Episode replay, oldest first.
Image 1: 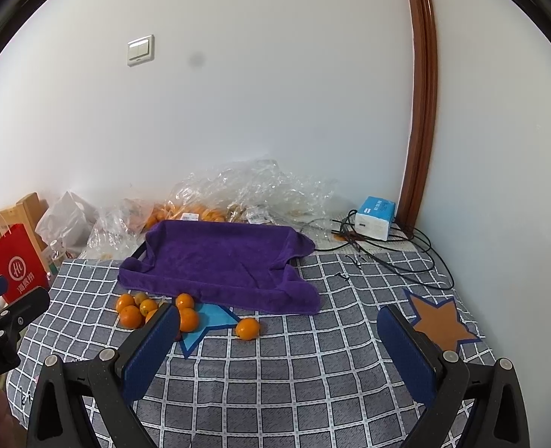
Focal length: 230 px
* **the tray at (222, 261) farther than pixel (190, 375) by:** 212 mm
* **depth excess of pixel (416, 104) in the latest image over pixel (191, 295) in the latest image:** 150 mm
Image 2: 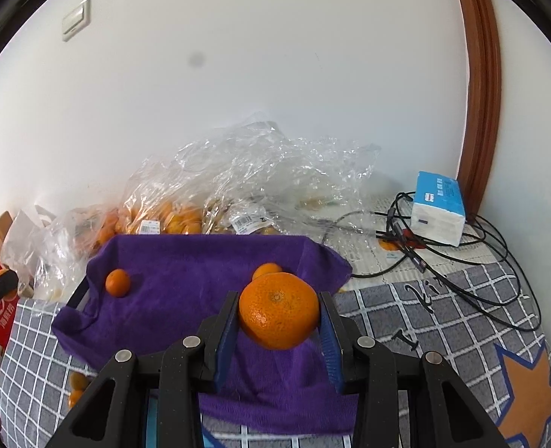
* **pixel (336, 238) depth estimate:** 319 mm
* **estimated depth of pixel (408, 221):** 341 mm
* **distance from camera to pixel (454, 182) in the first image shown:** 447 mm
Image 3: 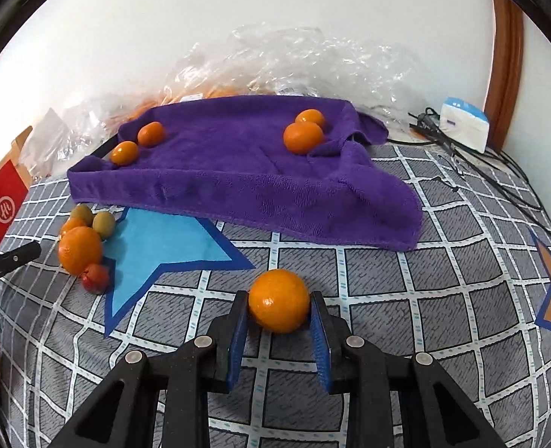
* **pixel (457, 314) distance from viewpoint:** 100 mm
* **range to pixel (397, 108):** 316 mm
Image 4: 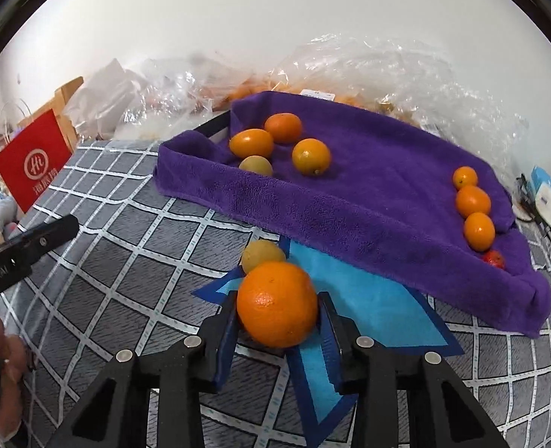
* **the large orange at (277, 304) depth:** 91 mm
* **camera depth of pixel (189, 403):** 46 mm
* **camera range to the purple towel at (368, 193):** 185 mm
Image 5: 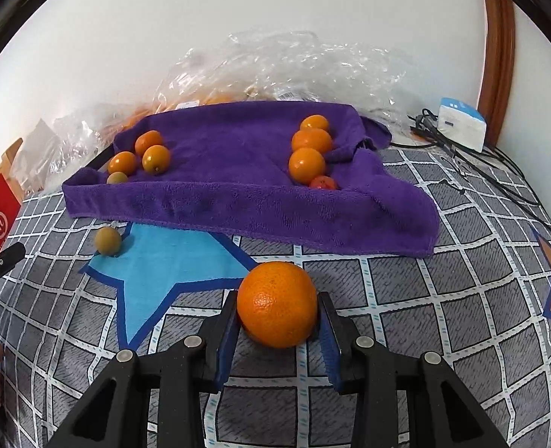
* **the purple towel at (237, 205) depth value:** 149 mm
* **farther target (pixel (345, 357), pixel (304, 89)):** Pixel (304, 89)
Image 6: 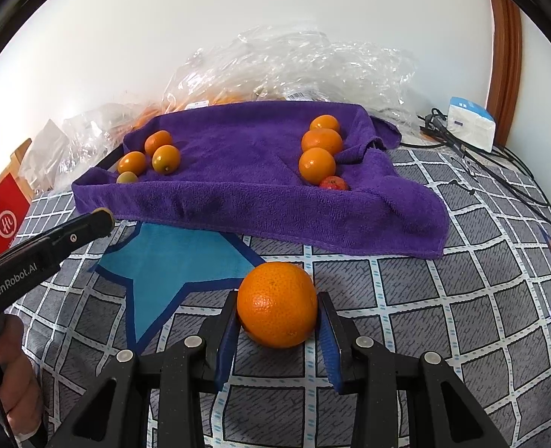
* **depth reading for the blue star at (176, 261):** 155 mm
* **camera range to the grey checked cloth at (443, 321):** 100 mm
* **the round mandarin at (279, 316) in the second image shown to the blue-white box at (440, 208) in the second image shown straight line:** 298 mm
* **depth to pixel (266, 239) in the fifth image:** 159 mm
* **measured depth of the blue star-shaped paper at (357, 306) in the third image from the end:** 123 mm
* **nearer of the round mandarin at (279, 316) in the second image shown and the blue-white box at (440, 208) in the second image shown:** The round mandarin
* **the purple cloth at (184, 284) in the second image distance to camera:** 277 mm
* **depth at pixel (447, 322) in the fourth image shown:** 109 mm
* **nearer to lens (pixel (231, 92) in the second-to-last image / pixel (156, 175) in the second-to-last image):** Pixel (156, 175) in the second-to-last image
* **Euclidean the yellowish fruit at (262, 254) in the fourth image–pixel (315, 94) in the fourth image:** 281 mm
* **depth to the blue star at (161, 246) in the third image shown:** 159 mm
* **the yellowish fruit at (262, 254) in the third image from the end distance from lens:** 126 mm
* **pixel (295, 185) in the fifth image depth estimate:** 188 mm
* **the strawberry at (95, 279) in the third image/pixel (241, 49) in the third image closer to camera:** The strawberry at (95, 279) in the third image
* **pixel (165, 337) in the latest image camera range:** 113 mm
